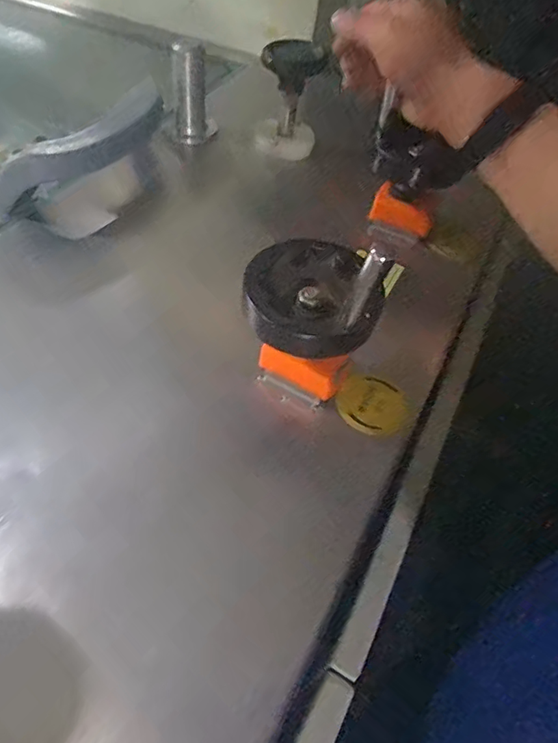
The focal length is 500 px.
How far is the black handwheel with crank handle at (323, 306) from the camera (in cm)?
33.9
